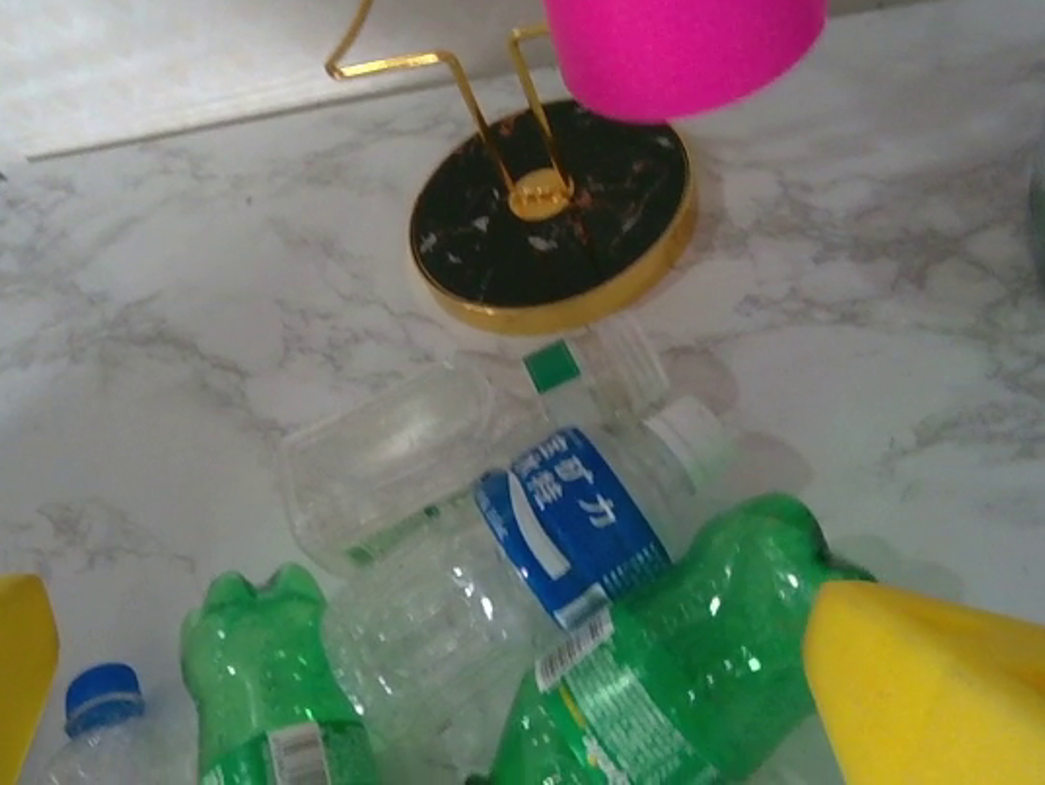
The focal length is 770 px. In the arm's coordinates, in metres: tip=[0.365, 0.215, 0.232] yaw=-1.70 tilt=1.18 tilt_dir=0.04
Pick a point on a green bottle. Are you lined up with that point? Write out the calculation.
Green bottle: at (680, 678)
Going straight down, the gripper lands: below the image
Offset right in the image: about 0.013 m
Offset up in the image: about 0.032 m
Image right, in the arm's axes = (cos(yaw), sin(yaw)) = (cos(-1.70), sin(-1.70)) = (-0.129, -0.992)
Image up, in the arm's axes = (-sin(yaw), cos(yaw)) = (0.992, -0.129)
Move = offset right * image right + offset up * image up = 0.013 * (-0.129, -0.992) + 0.032 * (0.992, -0.129) = (0.030, -0.017) m
Target = tip + move = (0.365, 0.215) + (0.030, -0.017) = (0.395, 0.198) m
Length of the move = sqrt(0.030^2 + (-0.017)^2) = 0.034 m
Lined up (within 0.02 m)? 0.034 >= 0.02, so no
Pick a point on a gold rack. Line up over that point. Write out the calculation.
Gold rack: at (551, 228)
Going straight down, the gripper lands: below the image
Offset right in the image: about -0.009 m
Offset up in the image: about 0.259 m
Image right, in the arm's axes = (cos(yaw), sin(yaw)) = (cos(-1.70), sin(-1.70)) = (-0.129, -0.992)
Image up, in the arm's axes = (-sin(yaw), cos(yaw)) = (0.992, -0.129)
Move = offset right * image right + offset up * image up = -0.009 * (-0.129, -0.992) + 0.259 * (0.992, -0.129) = (0.258, -0.024) m
Target = tip + move = (0.365, 0.215) + (0.258, -0.024) = (0.623, 0.191) m
Length of the move = sqrt(0.258^2 + (-0.024)^2) = 0.259 m
Already lined up (within 0.02 m)? 0.259 >= 0.02, so no
